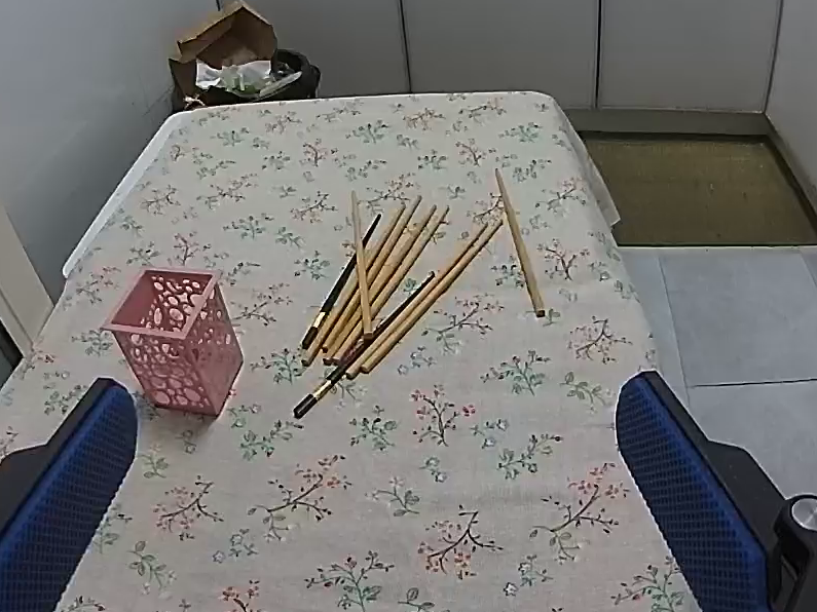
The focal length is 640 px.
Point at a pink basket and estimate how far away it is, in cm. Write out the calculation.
Location: (162, 302)
Edge pixels: (150, 269), (198, 413)
Apparent size = sqrt((198 - 150)^2 + (413 - 269)^2) = 152 px
True size ≈ 12.8 cm
Distance = focal length * true size / apparent size = 640 * 12.8 / 152 = 53.9 cm
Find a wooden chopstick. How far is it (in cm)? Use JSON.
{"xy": [345, 273], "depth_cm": 63.5}
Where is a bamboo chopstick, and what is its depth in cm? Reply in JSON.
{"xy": [402, 324], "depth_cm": 56.5}
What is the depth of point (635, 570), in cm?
34.4
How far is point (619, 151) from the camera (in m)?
1.314
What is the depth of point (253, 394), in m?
0.520
